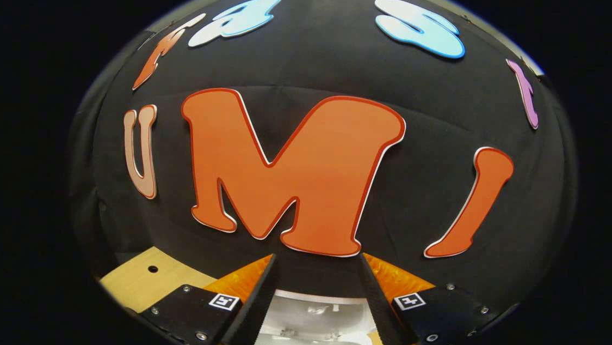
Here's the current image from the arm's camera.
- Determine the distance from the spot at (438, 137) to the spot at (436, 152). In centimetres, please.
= 2.7
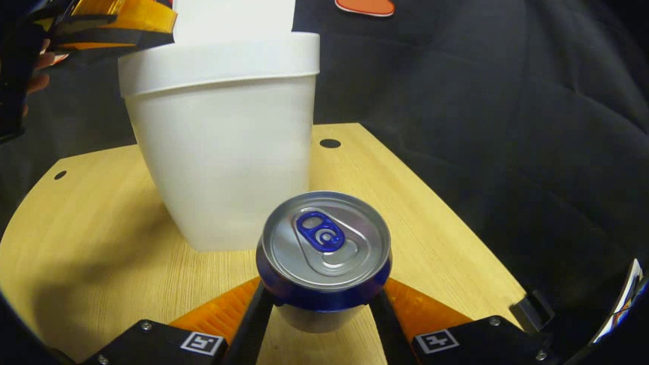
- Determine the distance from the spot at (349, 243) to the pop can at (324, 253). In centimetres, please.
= 1.2
